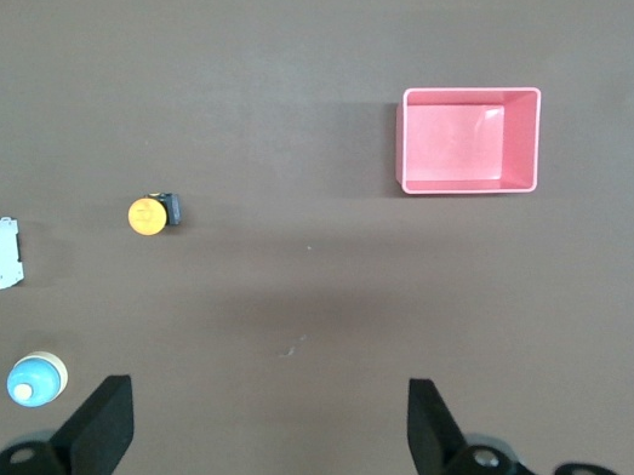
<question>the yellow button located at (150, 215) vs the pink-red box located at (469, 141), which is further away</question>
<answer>pink-red box</answer>
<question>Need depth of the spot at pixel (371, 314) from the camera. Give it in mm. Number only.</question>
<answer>592</answer>
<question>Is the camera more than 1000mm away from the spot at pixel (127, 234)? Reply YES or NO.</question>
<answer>NO.</answer>
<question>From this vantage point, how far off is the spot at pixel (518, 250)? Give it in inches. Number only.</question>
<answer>23.0</answer>
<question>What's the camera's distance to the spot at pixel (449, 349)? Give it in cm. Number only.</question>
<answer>60.3</answer>
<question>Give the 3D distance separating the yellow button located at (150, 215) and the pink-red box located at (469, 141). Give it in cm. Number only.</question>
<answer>37.5</answer>
